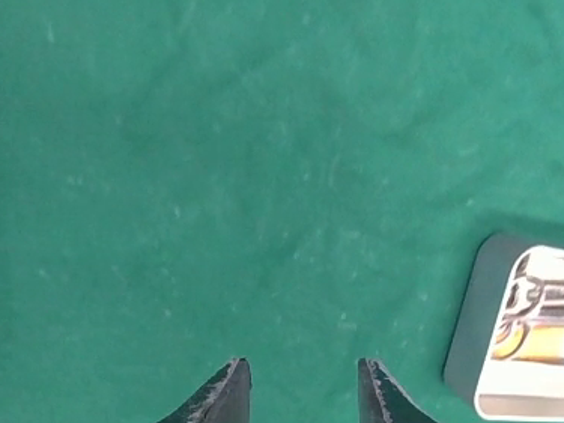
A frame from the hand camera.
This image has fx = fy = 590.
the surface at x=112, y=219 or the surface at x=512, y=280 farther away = the surface at x=512, y=280
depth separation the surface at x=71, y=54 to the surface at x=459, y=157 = 2 in
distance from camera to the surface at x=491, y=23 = 10 in
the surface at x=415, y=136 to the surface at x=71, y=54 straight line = 5 in
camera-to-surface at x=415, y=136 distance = 10 in
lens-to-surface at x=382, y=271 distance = 10 in
